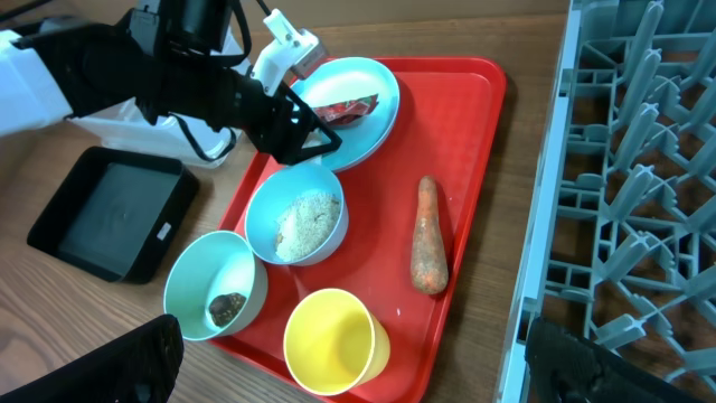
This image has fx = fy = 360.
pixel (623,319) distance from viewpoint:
21.8 cm.
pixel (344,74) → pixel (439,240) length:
29.0 cm.
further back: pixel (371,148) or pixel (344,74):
Pixel (344,74).
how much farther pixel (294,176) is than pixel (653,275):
13.4 cm.
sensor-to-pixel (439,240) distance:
34.3 cm.
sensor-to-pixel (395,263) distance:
37.3 cm.
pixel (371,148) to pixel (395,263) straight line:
13.8 cm.
